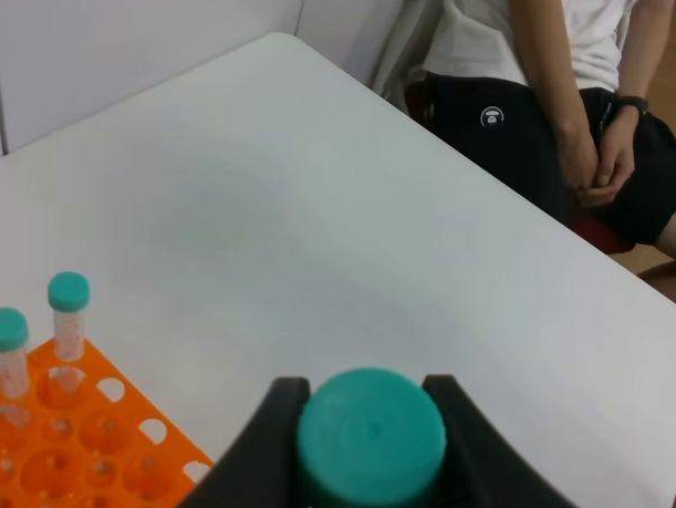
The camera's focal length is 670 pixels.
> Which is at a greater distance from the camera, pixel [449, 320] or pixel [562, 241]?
Pixel [562, 241].
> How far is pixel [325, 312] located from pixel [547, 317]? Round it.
8 inches.
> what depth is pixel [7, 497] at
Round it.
14 inches.
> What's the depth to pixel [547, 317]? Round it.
22 inches.
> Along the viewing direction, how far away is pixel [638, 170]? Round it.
38 inches.
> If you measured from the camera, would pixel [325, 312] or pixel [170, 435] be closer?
Pixel [170, 435].
